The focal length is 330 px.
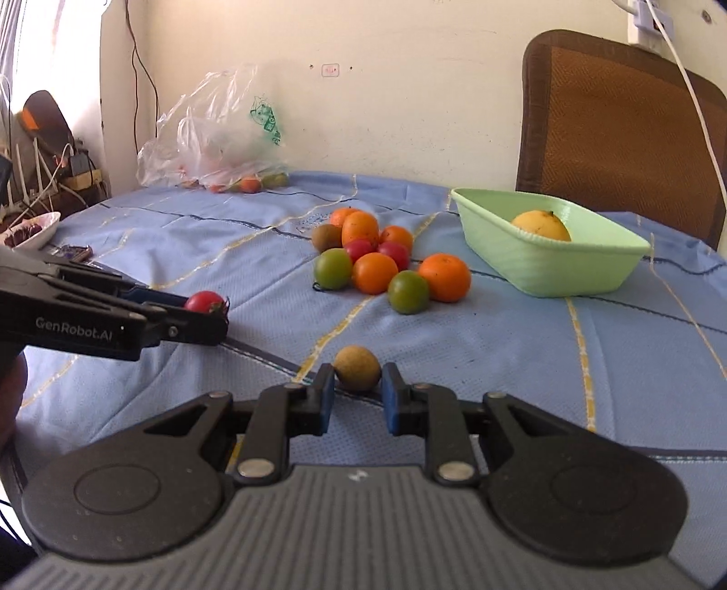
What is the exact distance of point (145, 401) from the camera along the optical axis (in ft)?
0.503

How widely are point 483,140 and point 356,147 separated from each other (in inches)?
8.53

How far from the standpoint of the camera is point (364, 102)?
0.504 metres

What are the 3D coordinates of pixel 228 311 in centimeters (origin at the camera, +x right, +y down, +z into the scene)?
(-8.9, 1.4, 22.9)

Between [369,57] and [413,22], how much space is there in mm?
97

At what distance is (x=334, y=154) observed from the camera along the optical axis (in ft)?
1.887

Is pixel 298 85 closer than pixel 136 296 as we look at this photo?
No

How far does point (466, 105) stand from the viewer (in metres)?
0.439

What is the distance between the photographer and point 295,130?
1.909 feet

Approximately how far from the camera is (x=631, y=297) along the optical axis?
24.6cm

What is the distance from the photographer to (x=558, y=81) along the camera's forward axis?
1.106 feet

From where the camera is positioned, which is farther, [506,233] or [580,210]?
[580,210]

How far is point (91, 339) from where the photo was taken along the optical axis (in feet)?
0.316

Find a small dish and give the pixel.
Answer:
(32, 227)

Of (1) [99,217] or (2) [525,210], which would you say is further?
(1) [99,217]

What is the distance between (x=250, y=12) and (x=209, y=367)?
690 millimetres

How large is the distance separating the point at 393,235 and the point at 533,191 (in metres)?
0.297

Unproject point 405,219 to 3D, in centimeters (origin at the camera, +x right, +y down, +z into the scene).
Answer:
(5.9, -8.5, 39.2)

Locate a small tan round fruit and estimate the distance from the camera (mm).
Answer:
(357, 367), 146 mm
